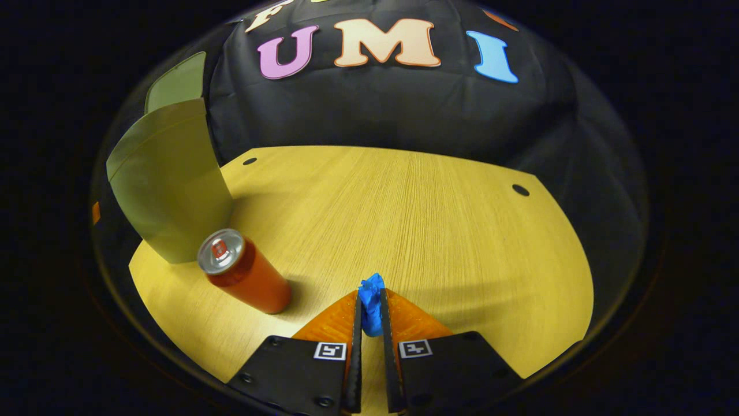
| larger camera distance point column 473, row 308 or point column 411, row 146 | point column 411, row 146 |
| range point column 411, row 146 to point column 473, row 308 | 589 mm |
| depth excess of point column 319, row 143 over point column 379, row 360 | 523 mm |
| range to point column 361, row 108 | 526 mm |
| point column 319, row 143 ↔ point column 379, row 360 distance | 752 mm |
